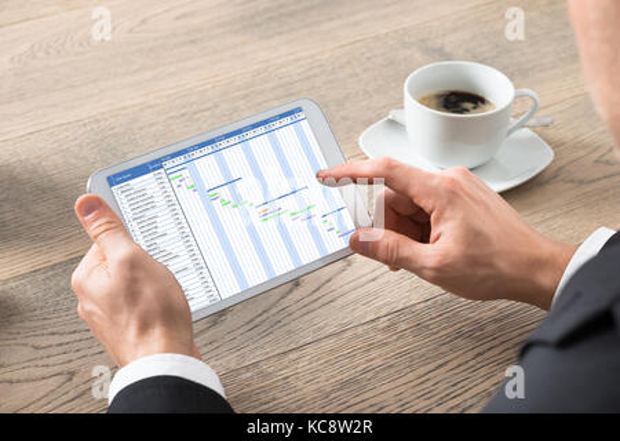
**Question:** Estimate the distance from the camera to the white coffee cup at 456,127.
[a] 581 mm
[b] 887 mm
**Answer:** b

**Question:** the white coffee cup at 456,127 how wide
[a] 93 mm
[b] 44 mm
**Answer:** a

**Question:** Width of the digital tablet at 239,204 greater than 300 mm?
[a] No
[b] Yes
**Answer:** a

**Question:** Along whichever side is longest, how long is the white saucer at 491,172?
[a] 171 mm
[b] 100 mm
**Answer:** a

